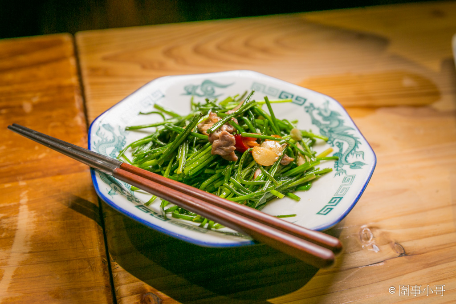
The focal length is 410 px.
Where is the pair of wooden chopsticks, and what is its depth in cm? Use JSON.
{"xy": [206, 203], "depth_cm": 22.9}
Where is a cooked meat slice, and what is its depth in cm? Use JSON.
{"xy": [223, 144], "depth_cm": 27.7}
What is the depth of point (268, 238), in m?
0.21
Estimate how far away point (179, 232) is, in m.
0.23
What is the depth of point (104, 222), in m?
0.28
